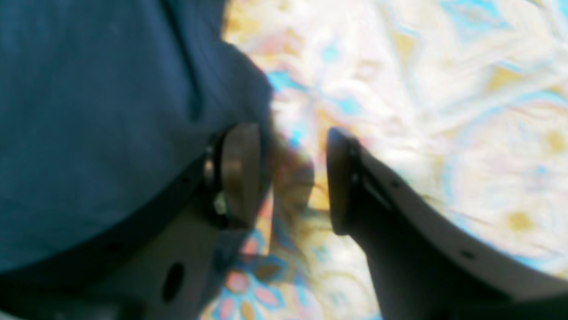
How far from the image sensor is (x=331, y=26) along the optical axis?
0.449 feet

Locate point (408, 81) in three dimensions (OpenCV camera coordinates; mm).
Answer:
(65, -41, 131)

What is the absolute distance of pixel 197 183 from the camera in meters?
0.082

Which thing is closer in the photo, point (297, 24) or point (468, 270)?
point (468, 270)

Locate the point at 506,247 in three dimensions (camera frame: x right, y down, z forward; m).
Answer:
(0.116, 0.045, 0.128)

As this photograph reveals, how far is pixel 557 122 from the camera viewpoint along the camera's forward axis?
11.8 cm

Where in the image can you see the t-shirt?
[86,108]

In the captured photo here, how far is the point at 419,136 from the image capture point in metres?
0.132

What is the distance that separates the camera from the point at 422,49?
0.422ft

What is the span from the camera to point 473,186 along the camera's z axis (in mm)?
129

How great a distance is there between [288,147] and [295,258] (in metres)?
0.068

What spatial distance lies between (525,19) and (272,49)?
0.126 meters

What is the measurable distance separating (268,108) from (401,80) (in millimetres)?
74

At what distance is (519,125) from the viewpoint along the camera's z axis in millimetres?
122

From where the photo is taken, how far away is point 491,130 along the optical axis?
0.410 feet

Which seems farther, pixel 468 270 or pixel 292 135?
pixel 292 135

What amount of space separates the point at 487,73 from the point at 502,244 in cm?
8.8

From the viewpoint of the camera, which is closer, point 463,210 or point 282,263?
point 463,210
